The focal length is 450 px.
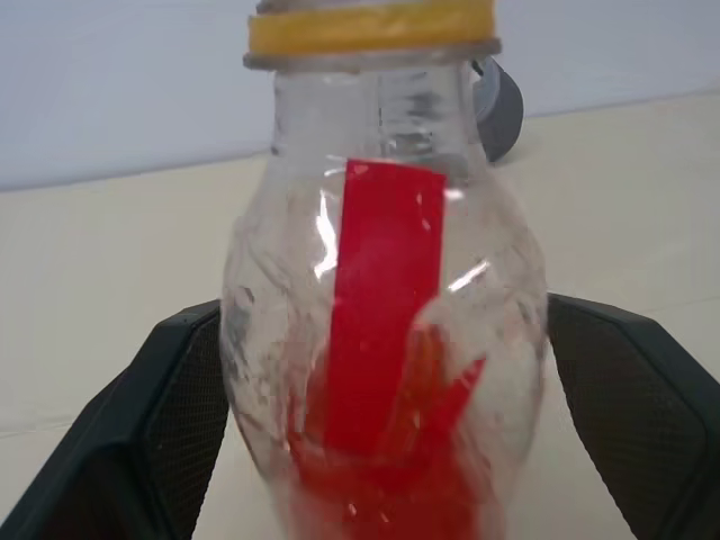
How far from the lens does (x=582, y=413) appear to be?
8.2 centimetres

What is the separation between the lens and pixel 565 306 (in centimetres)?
9.0

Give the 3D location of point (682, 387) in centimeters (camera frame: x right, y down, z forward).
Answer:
(4.5, 1.6, 6.1)

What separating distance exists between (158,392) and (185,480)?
1.6 cm

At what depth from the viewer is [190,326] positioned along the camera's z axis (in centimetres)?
7.5

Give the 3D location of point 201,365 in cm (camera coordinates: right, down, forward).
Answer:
(-2.6, 1.5, 7.4)

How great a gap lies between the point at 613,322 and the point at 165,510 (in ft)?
0.251

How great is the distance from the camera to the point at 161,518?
63mm

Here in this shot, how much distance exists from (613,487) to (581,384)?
0.018 m

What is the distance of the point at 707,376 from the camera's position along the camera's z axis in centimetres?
6.3

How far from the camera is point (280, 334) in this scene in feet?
0.263

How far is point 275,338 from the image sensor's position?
0.081 m

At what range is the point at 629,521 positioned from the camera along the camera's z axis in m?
0.070

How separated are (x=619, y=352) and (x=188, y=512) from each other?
0.074m

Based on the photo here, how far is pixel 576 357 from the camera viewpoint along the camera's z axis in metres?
0.085

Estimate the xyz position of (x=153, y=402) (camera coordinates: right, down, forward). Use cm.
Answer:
(-2.8, 1.8, 6.1)

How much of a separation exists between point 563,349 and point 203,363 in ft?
0.229
